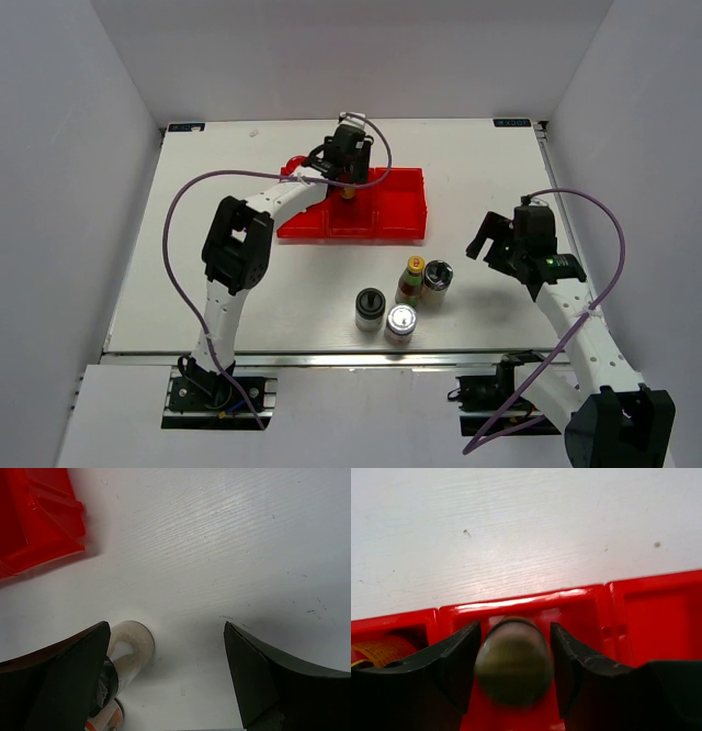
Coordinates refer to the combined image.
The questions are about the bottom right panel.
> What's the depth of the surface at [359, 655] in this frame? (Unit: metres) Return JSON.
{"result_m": 0.135}
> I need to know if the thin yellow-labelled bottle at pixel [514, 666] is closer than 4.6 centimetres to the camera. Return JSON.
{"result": false}
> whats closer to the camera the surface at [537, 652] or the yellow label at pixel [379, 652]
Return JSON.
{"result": "surface at [537, 652]"}
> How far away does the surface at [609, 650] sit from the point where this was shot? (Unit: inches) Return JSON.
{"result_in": 6.0}
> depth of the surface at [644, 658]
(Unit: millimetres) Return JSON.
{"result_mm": 225}
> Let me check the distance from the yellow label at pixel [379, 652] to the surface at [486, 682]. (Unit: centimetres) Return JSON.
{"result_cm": 9.9}
